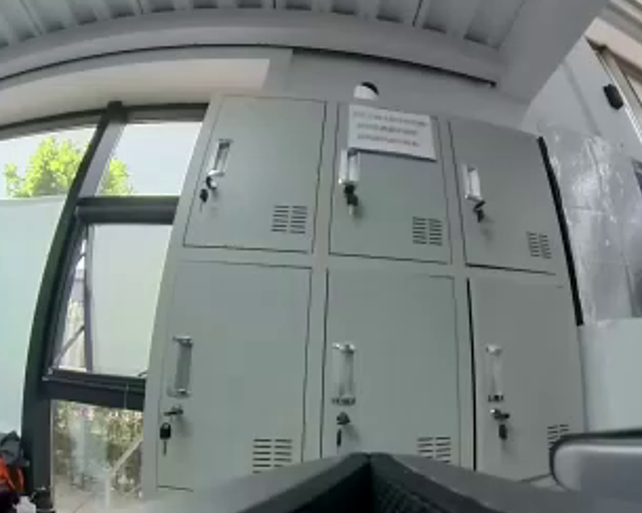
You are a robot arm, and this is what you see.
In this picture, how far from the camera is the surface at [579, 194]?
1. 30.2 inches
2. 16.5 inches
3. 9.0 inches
1
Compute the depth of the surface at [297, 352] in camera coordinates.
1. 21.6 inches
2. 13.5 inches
1
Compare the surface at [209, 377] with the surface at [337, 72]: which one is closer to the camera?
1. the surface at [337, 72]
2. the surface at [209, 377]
2
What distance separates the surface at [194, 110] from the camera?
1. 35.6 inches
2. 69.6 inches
2
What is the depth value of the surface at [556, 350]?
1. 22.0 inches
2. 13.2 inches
1
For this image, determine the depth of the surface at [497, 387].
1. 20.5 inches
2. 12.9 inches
1
